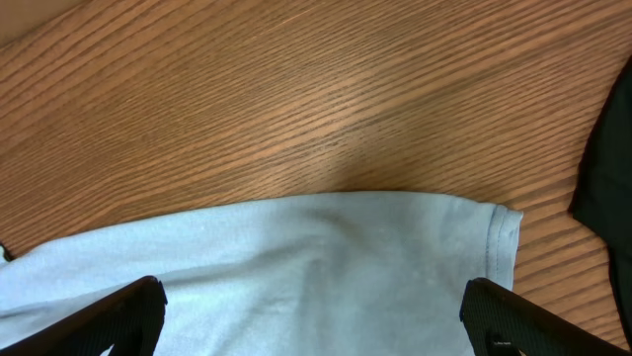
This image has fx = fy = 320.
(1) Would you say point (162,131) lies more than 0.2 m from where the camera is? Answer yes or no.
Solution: yes
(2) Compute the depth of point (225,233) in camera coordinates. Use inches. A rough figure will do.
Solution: Roughly 9 in from the viewpoint.
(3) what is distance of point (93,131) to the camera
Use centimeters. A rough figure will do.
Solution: Roughly 25 cm.
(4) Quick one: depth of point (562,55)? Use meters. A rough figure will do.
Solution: I'd estimate 0.20 m.
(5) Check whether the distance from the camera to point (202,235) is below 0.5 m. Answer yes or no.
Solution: yes
